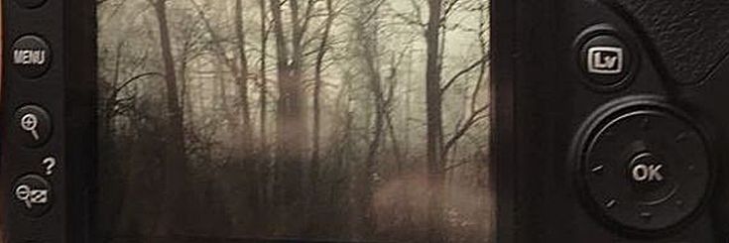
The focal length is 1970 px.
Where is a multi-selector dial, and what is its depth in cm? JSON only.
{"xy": [644, 167], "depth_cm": 30.3}
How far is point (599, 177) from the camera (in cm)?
30.5
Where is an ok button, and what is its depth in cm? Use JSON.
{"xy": [651, 179], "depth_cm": 30.2}
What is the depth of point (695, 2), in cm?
30.2
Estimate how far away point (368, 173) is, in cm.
31.8
